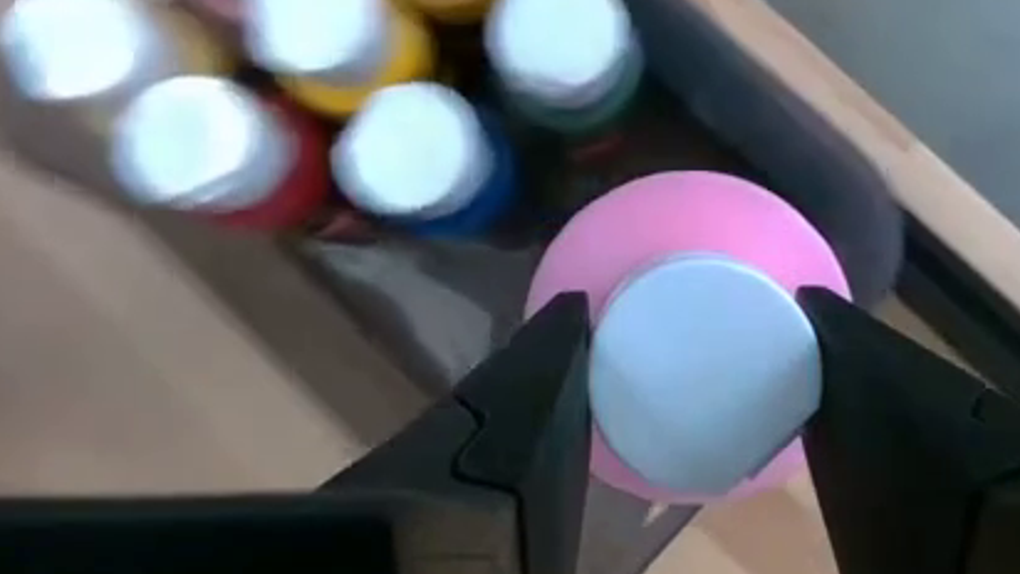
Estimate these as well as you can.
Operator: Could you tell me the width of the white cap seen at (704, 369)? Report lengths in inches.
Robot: 1.0 inches
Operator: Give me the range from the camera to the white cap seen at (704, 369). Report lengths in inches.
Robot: 3.6 inches
